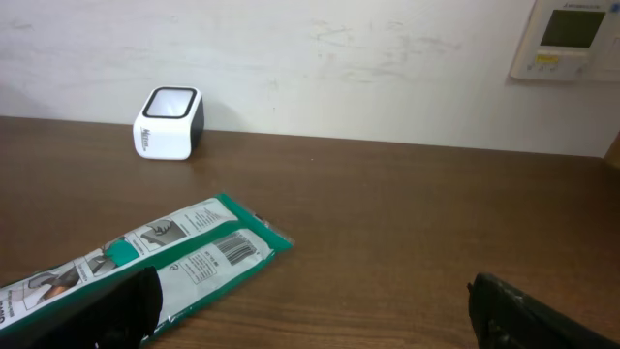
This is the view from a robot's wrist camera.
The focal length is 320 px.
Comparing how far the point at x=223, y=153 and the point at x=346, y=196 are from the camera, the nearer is the point at x=346, y=196.
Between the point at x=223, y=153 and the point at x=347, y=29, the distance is 299 millimeters.
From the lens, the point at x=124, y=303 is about 81 millimeters away.
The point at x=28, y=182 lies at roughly 435 millimeters from the camera.
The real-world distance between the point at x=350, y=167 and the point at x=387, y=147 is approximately 119 millimeters.
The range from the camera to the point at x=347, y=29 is 529 millimeters.
